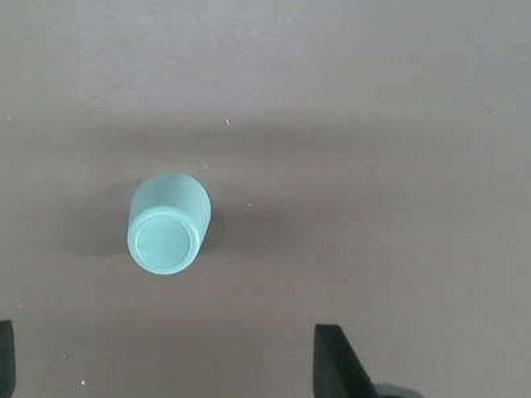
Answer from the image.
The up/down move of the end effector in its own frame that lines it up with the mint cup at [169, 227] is 1.0 inches down.
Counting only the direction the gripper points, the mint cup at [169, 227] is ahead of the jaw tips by 9.0 inches.
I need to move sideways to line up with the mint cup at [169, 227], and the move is 0.5 inches to the left.
